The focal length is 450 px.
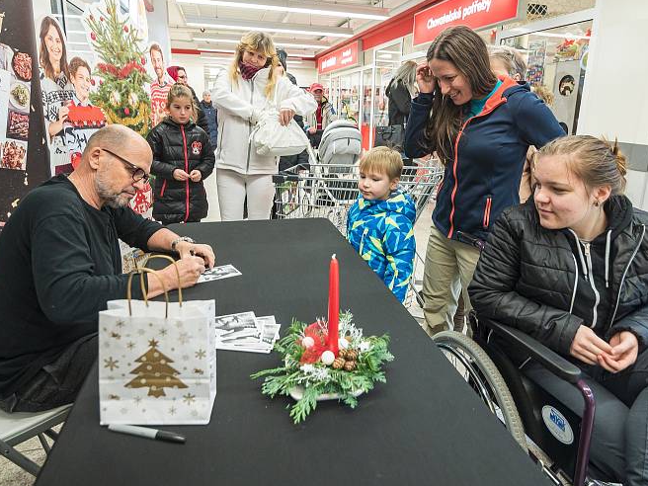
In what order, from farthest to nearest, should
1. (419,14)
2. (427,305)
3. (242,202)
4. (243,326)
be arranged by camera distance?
(419,14)
(242,202)
(427,305)
(243,326)

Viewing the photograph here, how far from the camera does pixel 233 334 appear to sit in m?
1.16

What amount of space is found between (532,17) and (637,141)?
268 centimetres

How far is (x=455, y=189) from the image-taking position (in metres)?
1.96

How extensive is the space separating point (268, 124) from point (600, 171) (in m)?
2.21

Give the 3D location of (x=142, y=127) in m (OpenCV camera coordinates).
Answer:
(-1.83, -1.16, 4.40)

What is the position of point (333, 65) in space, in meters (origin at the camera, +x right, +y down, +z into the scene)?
(0.30, -5.98, 15.00)

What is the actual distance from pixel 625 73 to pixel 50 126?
481 cm

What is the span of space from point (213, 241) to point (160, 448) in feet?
4.29

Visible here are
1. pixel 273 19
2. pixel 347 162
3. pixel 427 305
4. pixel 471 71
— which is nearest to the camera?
pixel 471 71

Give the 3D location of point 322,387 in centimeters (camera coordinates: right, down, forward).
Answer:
(0, 29, 90)

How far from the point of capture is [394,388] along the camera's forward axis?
0.96 m

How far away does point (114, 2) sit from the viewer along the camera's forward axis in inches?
159

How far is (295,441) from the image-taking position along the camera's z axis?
80cm

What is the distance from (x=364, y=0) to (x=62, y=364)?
435 inches

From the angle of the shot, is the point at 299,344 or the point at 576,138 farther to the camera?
the point at 576,138

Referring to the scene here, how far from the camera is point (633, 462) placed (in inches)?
45.7

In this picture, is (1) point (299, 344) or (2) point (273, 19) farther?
(2) point (273, 19)

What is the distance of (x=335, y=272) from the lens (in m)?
0.88

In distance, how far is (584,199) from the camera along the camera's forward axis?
1.38 m

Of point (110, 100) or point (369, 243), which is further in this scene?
point (110, 100)

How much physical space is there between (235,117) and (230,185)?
1.63 ft

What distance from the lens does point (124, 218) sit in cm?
183
